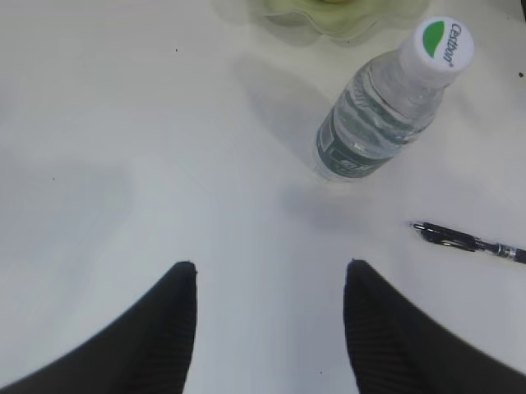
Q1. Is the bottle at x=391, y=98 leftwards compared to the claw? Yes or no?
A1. no

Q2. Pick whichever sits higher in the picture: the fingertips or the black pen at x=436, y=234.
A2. the black pen at x=436, y=234

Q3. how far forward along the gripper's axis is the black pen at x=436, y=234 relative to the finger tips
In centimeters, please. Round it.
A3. approximately 21 cm

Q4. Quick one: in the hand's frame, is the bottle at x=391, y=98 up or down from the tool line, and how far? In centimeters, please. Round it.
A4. 4 cm up

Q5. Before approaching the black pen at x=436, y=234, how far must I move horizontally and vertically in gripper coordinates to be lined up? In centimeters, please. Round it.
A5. 14 cm right and 9 cm down

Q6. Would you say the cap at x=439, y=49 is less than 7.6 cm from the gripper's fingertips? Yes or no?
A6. no

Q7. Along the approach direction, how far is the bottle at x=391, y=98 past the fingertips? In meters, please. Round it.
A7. approximately 0.13 m

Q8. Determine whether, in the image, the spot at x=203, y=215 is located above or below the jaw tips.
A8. above

